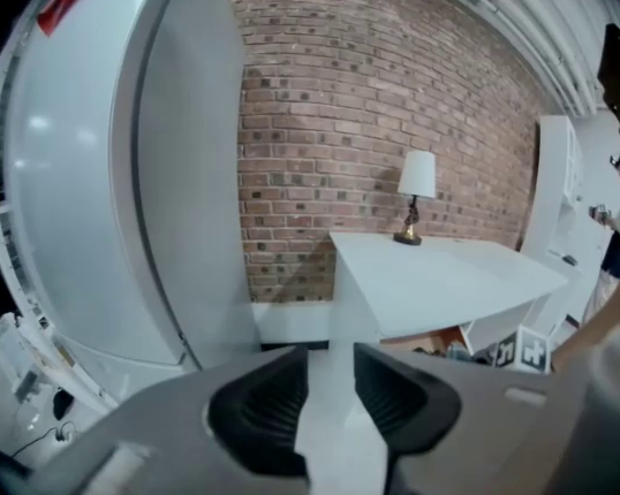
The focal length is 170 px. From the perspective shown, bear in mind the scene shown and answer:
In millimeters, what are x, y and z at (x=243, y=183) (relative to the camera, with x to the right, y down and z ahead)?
(-272, -263, 679)

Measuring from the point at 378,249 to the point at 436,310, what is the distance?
1.099ft

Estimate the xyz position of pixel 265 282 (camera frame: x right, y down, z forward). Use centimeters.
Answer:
(-22.0, 17.2, 83.9)

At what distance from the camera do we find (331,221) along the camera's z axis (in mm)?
763

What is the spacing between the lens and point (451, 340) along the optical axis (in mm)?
388

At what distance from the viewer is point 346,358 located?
1.703ft

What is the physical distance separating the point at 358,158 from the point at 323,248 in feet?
1.399

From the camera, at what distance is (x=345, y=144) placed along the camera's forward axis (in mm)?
655

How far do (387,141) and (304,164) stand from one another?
379 mm

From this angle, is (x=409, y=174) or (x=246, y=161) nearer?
(x=409, y=174)

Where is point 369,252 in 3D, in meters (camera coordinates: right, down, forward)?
(0.197, 0.016, 0.557)

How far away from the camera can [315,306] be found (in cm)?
88.7

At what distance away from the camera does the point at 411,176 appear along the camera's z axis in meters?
0.576

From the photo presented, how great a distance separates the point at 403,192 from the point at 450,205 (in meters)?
0.431

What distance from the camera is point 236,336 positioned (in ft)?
1.783

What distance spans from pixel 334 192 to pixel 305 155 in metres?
0.192

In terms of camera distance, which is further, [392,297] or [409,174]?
[409,174]

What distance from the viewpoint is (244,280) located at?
0.719 metres

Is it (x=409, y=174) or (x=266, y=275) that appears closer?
(x=409, y=174)

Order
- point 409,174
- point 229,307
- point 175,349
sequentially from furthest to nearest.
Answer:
point 409,174
point 229,307
point 175,349

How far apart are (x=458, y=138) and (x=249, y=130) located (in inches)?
39.80

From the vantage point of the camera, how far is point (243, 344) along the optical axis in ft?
1.990

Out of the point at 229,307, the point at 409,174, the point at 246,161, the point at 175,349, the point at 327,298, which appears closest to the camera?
the point at 175,349
